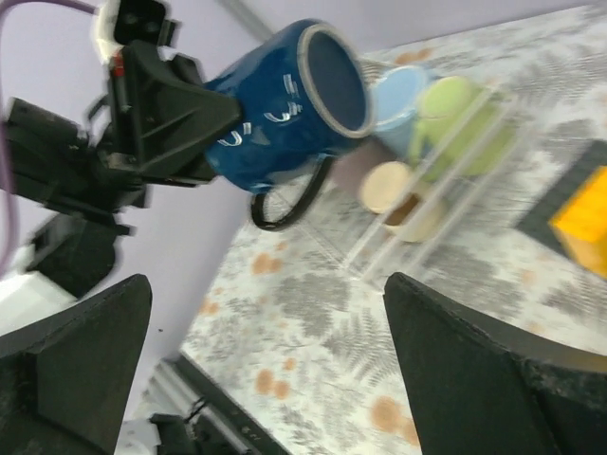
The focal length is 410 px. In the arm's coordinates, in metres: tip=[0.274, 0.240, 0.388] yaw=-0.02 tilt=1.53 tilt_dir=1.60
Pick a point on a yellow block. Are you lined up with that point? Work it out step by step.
Yellow block: at (604, 225)
Going straight down, the gripper lands at: (558, 430)
Offset right in the image ≈ 0.105 m
Offset up in the image ≈ 0.122 m
Image right, in the arm's axes = (cos(yaw), sin(yaw)) = (cos(-0.02), sin(-0.02)) = (1.000, -0.020)
Image up, in the arm's axes = (-sin(yaw), cos(yaw)) = (0.020, 1.000)
Move = offset right · image right + offset up · image up = 0.105 · (1.000, -0.020) + 0.122 · (0.020, 1.000) = (0.107, 0.120) m
Target = tip + move = (0.274, 0.240) + (0.107, 0.120) = (0.381, 0.360) m
Distance to move = √(0.107² + 0.120²) = 0.161 m
Lined up (within 0.02 m)? 0.161 ≥ 0.02, so no
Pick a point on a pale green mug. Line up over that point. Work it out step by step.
Pale green mug: at (445, 100)
Going straight down, the gripper lands at: (558, 430)
Offset right in the image ≈ 0.040 m, after correcting for the viewing angle (in raw pixels, the point is left of the landing spot)
Offset up in the image ≈ 0.298 m
Image right, in the arm's axes = (cos(yaw), sin(yaw)) = (cos(-0.02), sin(-0.02)) = (1.000, -0.020)
Image up, in the arm's axes = (-sin(yaw), cos(yaw)) = (0.020, 1.000)
Move = offset right · image right + offset up · image up = 0.040 · (1.000, -0.020) + 0.298 · (0.020, 1.000) = (0.046, 0.297) m
Target = tip + move = (0.274, 0.240) + (0.046, 0.297) = (0.320, 0.537) m
Distance to move = √(0.046² + 0.297²) = 0.301 m
Lined up to begin with (within 0.02 m)? 0.301 ≥ 0.02, so no
